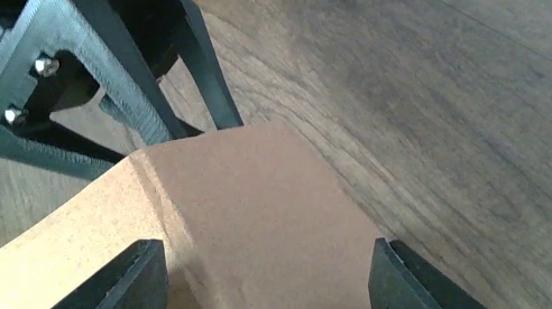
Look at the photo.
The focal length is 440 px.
Please tell me the depth of the box at pixel (269, 246) as seen from the camera.
Answer:
0.106 metres.
